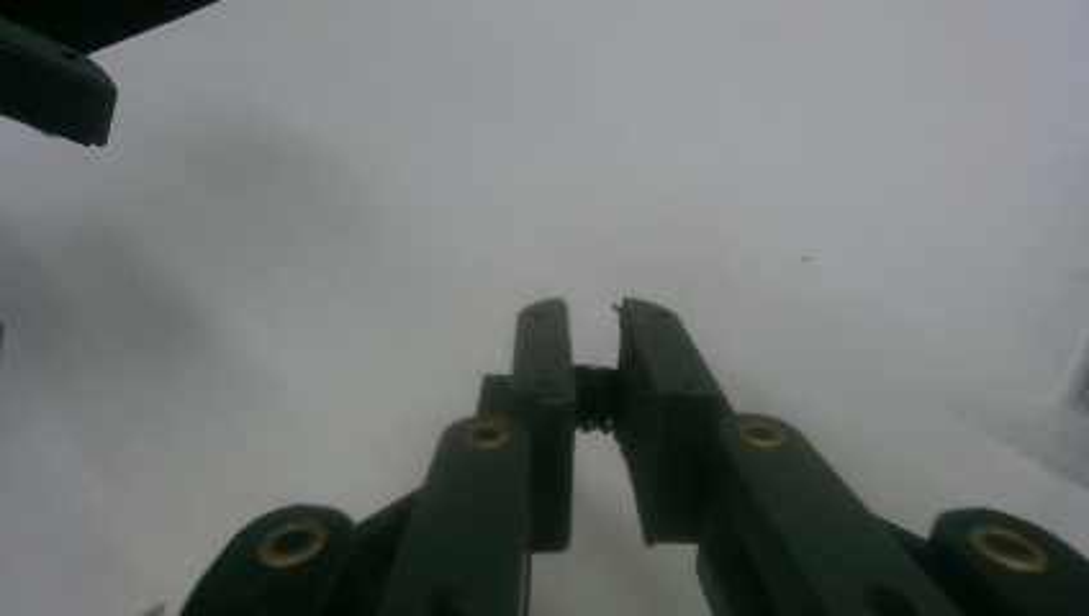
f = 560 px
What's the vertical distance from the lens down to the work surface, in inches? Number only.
5.3
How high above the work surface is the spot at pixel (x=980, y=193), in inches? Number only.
0.0
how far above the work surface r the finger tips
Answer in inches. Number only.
1.6
